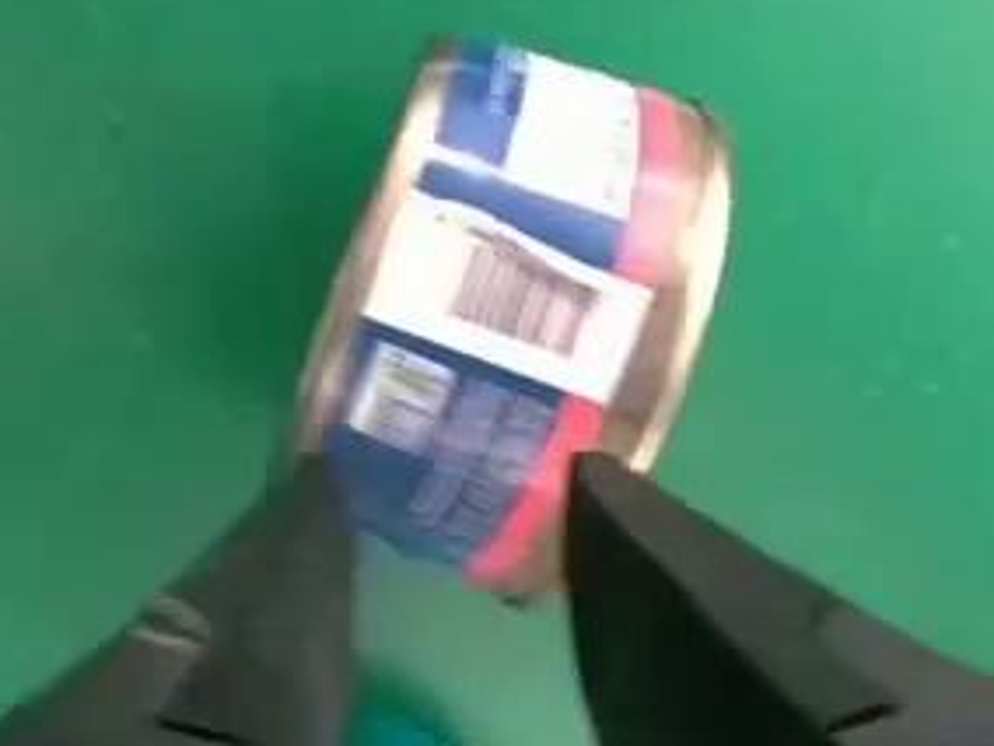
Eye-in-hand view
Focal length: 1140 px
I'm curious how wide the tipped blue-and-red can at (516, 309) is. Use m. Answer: The physical width of the tipped blue-and-red can at (516, 309) comes out to 0.039 m.
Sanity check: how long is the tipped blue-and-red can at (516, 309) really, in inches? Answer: The overall length of the tipped blue-and-red can at (516, 309) works out to 2.3 in.
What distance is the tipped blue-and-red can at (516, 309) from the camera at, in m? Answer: In camera coordinates, the tipped blue-and-red can at (516, 309) has a depth of 0.119 m.
